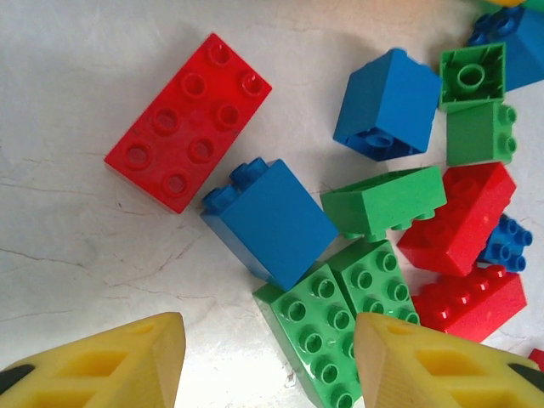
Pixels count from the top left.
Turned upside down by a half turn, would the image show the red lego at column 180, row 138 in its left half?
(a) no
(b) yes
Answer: (a)
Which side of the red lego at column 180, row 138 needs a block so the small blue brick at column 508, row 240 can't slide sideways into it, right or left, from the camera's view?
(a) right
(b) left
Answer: (a)
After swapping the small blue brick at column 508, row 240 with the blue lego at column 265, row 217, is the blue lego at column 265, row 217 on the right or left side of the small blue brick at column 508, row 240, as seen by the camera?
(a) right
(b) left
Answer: (a)
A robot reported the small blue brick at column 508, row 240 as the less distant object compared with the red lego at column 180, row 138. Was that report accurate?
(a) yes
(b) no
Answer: (b)
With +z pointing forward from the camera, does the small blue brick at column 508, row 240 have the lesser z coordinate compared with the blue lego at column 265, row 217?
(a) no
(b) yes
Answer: (a)
